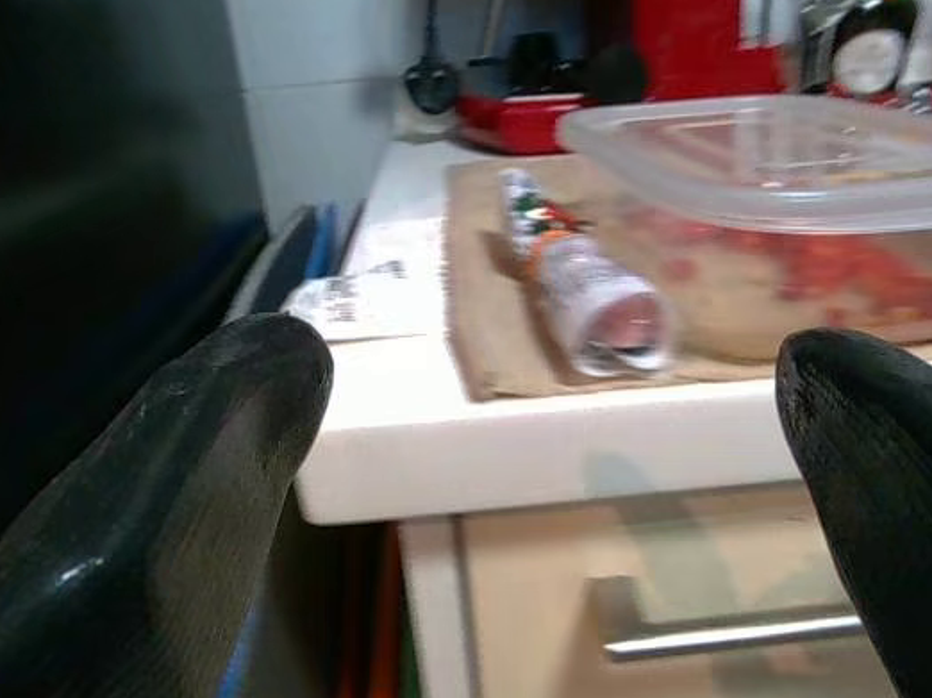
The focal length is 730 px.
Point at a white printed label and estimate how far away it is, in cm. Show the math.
Position in the image: (866, 65)
Opposite edges: (834, 62), (900, 62)
Size in the image = 900 - 834 = 66 px
Real size ≈ 6.1 cm
Depth = focal length × real size / size in the image = 730 × 6.1 / 66 = 67.5 cm
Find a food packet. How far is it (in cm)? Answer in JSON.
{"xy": [609, 320], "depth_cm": 22.7}
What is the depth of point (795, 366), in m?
0.097
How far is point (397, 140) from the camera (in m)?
0.680
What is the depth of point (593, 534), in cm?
25.5
